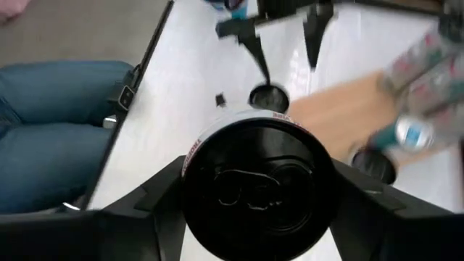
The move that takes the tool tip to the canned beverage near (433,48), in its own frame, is 308 millimeters to the right, 49 millimeters up and 295 millimeters forward.
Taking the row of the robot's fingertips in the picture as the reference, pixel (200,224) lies below it.
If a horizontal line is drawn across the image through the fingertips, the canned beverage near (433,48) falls above it.
